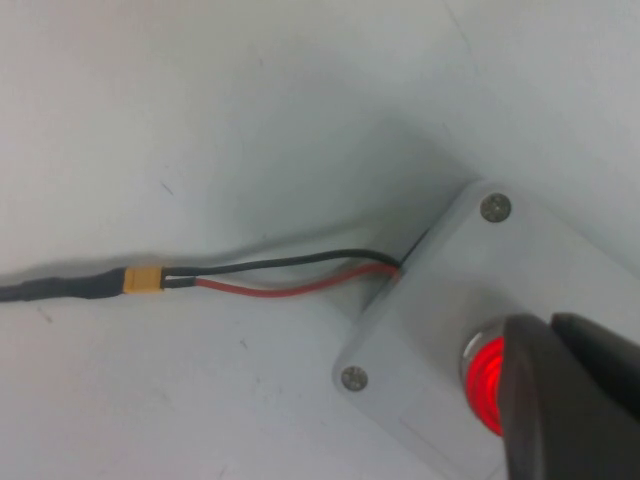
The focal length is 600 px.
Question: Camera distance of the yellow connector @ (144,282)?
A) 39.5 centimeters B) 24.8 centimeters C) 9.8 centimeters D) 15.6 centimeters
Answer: B) 24.8 centimeters

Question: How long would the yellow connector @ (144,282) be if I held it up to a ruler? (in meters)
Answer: 0.016 meters

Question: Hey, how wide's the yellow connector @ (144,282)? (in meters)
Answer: 0.011 meters

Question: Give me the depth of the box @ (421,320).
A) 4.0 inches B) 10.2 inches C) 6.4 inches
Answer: C) 6.4 inches

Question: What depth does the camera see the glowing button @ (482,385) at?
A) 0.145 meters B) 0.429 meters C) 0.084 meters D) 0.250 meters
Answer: A) 0.145 meters

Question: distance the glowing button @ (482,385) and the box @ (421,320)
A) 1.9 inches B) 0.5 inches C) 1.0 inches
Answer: C) 1.0 inches

